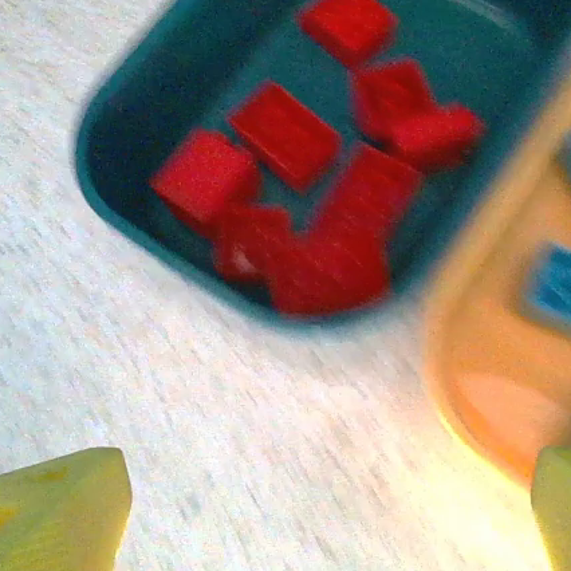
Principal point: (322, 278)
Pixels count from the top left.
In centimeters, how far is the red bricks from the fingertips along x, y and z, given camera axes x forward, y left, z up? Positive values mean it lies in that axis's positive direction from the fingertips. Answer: (16.9, 2.1, 10.7)
